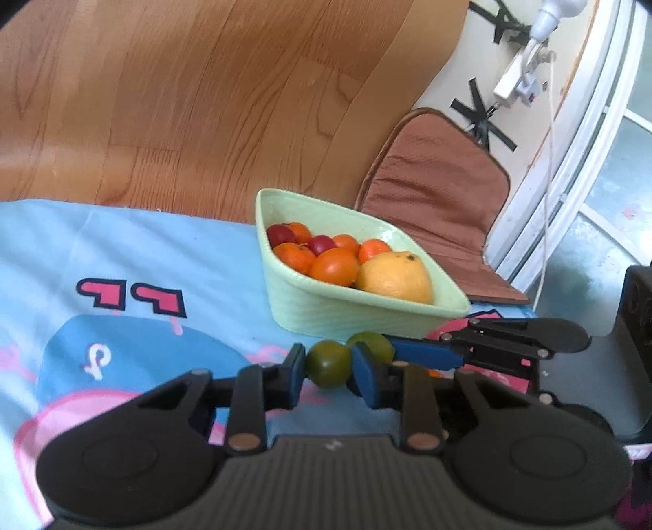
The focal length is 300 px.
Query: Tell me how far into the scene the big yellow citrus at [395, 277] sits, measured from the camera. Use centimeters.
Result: 23.2 centimeters
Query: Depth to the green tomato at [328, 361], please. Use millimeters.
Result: 158 millimeters
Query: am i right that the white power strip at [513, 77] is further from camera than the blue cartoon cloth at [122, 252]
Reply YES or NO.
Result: YES
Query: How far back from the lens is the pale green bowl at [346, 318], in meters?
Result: 0.199 meters
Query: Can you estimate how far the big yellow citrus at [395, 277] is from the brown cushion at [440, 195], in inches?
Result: 12.5 inches
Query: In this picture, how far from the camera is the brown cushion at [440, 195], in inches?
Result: 19.0 inches
